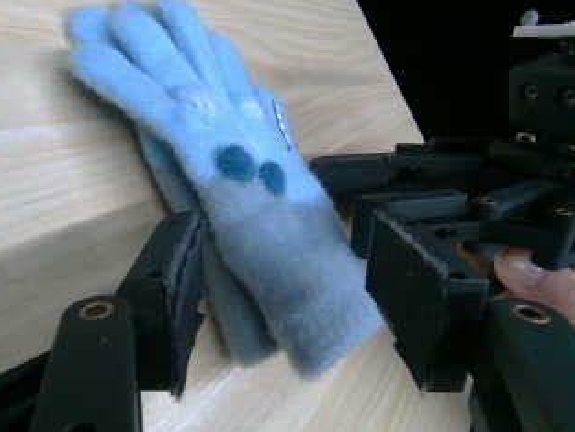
Depth to the point at column 94, row 269, please. In mm, please. Answer in a sentence.

The point at column 94, row 269 appears at a camera distance of 100 millimetres.

Depth to the point at column 236, row 326, please. In mm, please. Answer in a sentence.

In this image, the depth of the point at column 236, row 326 is roughly 121 millimetres.

Which one is closer to the lens, the point at column 348, row 54 or the point at column 537, row 89, in this image? Answer in a sentence.

From the camera's viewpoint, the closer of the point at column 348, row 54 and the point at column 537, row 89 is the point at column 537, row 89.

What's the z-distance of the point at column 30, row 193 from the camera? In mm, please. Answer in a sentence.

From the lens, the point at column 30, row 193 is about 93 millimetres away.

Figure out whether the point at column 307, row 129 or the point at column 112, row 249 is nearer the camera. Answer in a sentence.

In the comparison between the point at column 112, row 249 and the point at column 307, row 129, the closer to the camera is the point at column 112, row 249.

Please give distance of the point at column 307, row 129 from the point at column 236, row 326. In mm, please. Answer in a sentence.

In the real scene, the point at column 307, row 129 and the point at column 236, row 326 are separated by 130 millimetres, point to point.

